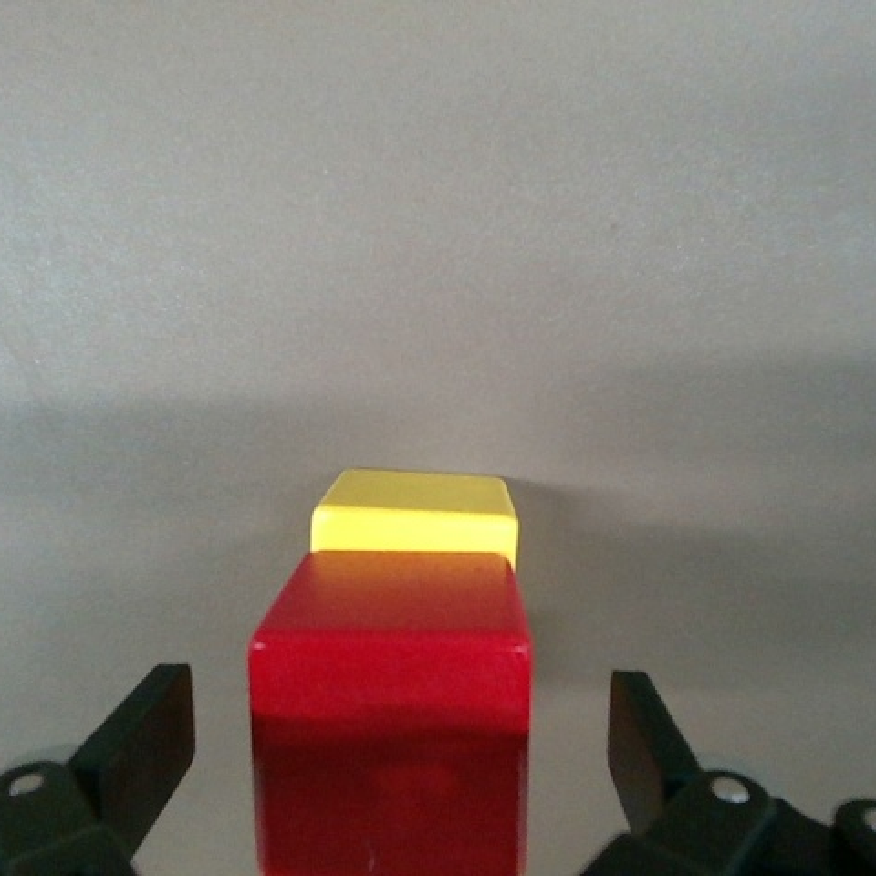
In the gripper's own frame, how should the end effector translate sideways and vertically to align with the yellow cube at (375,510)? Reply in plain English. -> In gripper coordinates, pointing the fingers straight at the yellow cube at (375,510) calls for a shift of 0.7 centimetres to the left and 4.6 centimetres up.
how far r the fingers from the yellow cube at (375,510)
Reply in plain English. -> The gap between the jaw tips and the yellow cube at (375,510) is about 4.8 centimetres.
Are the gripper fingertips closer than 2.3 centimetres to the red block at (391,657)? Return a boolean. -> false
